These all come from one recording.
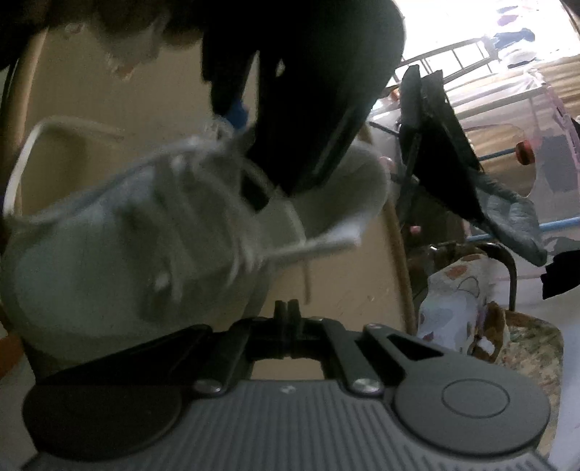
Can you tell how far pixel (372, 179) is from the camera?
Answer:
approximately 152 mm
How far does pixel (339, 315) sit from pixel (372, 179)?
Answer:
approximately 121 mm
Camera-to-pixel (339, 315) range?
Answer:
approximately 221 mm
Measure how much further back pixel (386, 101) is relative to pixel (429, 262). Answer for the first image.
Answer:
approximately 411 mm
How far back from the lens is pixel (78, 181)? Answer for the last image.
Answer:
approximately 105 mm
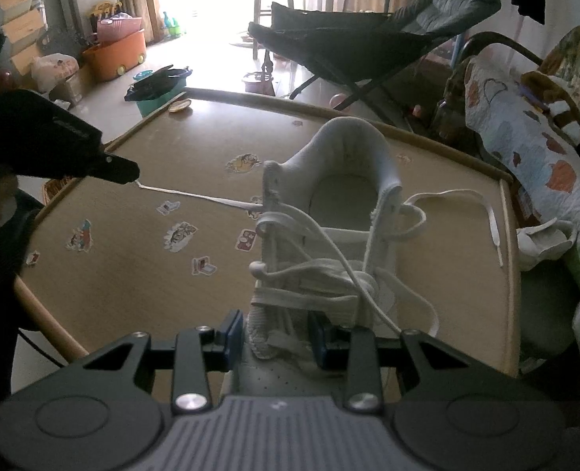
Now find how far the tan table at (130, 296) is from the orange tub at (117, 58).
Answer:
approximately 2305 mm
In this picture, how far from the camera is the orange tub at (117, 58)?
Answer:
approximately 1619 mm
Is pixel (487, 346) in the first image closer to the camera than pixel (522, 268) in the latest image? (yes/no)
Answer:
no
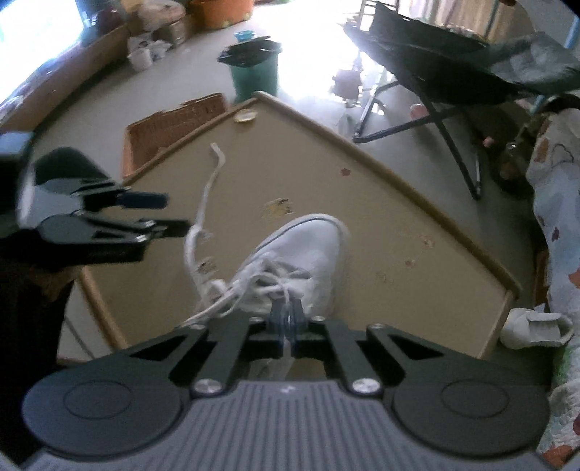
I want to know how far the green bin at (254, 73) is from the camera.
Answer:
approximately 905 mm
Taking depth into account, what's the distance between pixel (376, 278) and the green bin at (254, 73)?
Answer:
approximately 985 mm
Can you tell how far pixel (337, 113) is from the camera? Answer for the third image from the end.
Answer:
approximately 61 mm
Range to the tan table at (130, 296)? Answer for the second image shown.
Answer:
approximately 191 mm
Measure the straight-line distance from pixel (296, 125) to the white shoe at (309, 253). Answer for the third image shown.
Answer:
approximately 235 mm
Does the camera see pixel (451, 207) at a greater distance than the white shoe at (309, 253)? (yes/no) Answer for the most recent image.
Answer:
yes
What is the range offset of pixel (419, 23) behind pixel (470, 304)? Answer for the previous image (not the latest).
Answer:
approximately 615 mm
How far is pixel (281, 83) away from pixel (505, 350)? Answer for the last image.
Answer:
approximately 1391 mm
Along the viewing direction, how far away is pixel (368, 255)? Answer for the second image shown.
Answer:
approximately 119 mm
